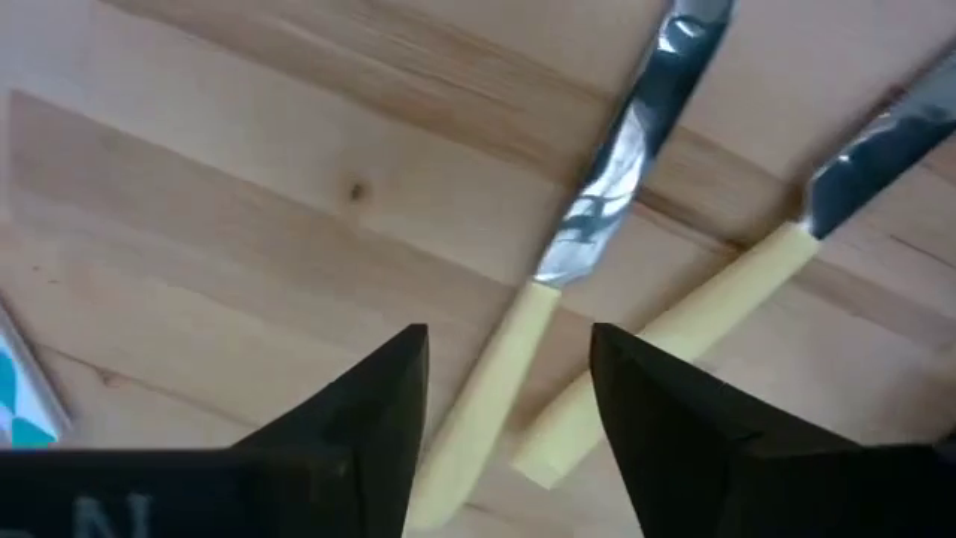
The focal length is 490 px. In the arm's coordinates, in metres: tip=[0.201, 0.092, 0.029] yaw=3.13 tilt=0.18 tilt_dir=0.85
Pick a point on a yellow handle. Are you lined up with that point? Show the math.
Yellow handle: pixel (459, 453)
Spot straight below the gripper: (523, 265)
Error right in the picture ~ -0.019 m
Error up in the picture ~ -0.076 m
Picture right, in the arm's axes = (cos(yaw), sin(yaw)) = (cos(3.13), sin(3.13)) = (-1.000, 0.012)
Picture up, in the arm's axes = (-sin(yaw), cos(yaw)) = (-0.012, -1.000)
Move = error right * picture right + error up * picture up = -0.019 * (-1.000, 0.012) + (-0.076) * (-0.012, -1.000) = (0.020, 0.076) m
Target = tip + move = (0.201, 0.092) + (0.020, 0.076) = (0.221, 0.168) m
Distance to move = sqrt(0.020**2 + 0.076**2) = 0.079 m
Lined up (within 0.02 m)? 0.079 >= 0.02, so no
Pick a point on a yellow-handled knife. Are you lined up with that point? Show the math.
Yellow-handled knife: pixel (914, 124)
Spot straight below the gripper: (523, 265)
Error right in the picture ~ 0.094 m
Error up in the picture ~ 0.043 m
Picture right, in the arm's axes = (cos(yaw), sin(yaw)) = (cos(3.13), sin(3.13)) = (-1.000, 0.012)
Picture up, in the arm's axes = (-sin(yaw), cos(yaw)) = (-0.012, -1.000)
Move = error right * picture right + error up * picture up = 0.094 * (-1.000, 0.012) + 0.043 * (-0.012, -1.000) = (-0.095, -0.042) m
Target = tip + move = (0.201, 0.092) + (-0.095, -0.042) = (0.106, 0.050) m
Distance to move = sqrt((-0.095)**2 + (-0.042)**2) = 0.104 m
Lined up (within 0.02 m)? 0.104 >= 0.02, so no
